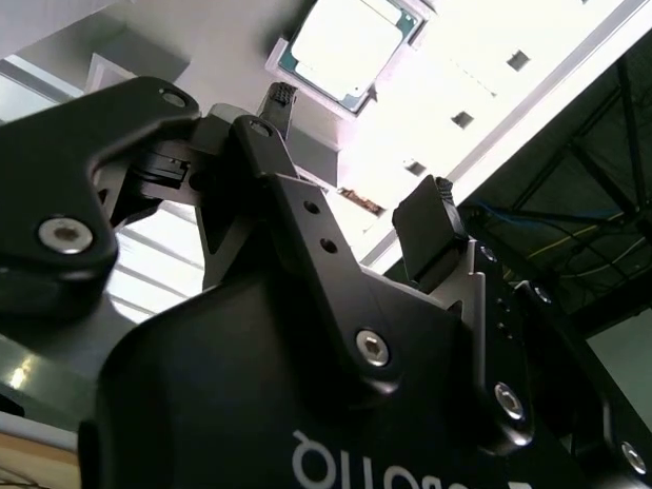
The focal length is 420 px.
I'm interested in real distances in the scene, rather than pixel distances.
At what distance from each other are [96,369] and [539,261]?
5.009 feet

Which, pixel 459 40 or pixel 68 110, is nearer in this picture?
pixel 68 110

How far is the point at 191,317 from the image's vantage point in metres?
0.067

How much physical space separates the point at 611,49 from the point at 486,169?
0.087m

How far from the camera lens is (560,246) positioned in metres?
1.344

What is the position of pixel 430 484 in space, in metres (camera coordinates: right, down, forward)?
(0.016, 0.037, 0.065)

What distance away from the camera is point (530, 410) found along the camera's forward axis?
0.259 feet

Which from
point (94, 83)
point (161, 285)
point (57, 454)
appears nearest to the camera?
point (94, 83)

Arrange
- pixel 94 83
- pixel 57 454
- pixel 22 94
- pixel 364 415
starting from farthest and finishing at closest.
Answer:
pixel 57 454, pixel 22 94, pixel 94 83, pixel 364 415

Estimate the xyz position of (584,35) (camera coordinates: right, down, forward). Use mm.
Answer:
(133, -107, 213)

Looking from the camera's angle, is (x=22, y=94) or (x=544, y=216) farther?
(x=544, y=216)

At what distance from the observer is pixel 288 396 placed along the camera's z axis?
6.5 centimetres

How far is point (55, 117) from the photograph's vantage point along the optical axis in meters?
0.079

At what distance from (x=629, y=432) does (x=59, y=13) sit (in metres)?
0.206

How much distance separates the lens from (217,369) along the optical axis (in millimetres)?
62

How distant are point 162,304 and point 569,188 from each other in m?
1.209

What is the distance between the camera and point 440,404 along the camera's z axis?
0.256 ft

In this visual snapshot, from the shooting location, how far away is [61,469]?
90.4 centimetres

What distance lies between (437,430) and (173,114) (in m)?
0.089

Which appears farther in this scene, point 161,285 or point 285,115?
point 161,285

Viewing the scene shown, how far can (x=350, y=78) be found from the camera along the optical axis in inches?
8.40

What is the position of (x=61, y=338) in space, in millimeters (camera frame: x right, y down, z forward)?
(-39, 14, 61)
